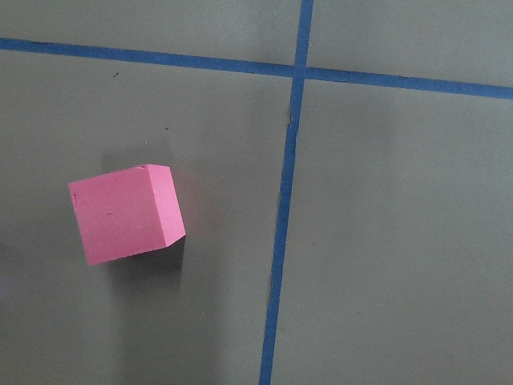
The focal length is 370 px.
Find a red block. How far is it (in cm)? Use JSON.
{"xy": [125, 212], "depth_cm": 26.7}
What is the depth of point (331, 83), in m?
0.321
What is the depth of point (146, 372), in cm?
33.3
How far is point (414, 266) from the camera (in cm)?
32.4
